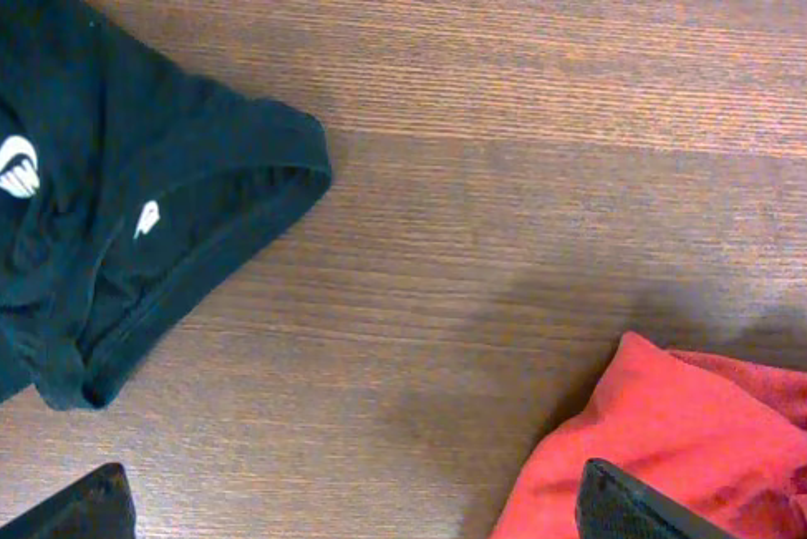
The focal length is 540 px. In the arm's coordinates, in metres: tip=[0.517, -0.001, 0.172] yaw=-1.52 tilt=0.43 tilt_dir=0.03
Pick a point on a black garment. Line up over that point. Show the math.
Black garment: at (65, 181)
Spot straight below the gripper: (354, 356)
Offset right in the image: about -0.129 m
Offset up in the image: about 0.081 m
Image right, in the arm's axes = (cos(yaw), sin(yaw)) = (cos(-1.52), sin(-1.52)) = (0.051, -0.999)
Image up, in the arm's axes = (-sin(yaw), cos(yaw)) = (0.999, 0.051)
Move = offset right * image right + offset up * image up = -0.129 * (0.051, -0.999) + 0.081 * (0.999, 0.051) = (0.074, 0.133) m
New position = tip + move = (0.517, -0.001) + (0.074, 0.133) = (0.591, 0.132) m
Distance to move = sqrt(0.074^2 + 0.133^2) = 0.152 m
Lined up already (within 0.02 m)? 0.152 >= 0.02, so no
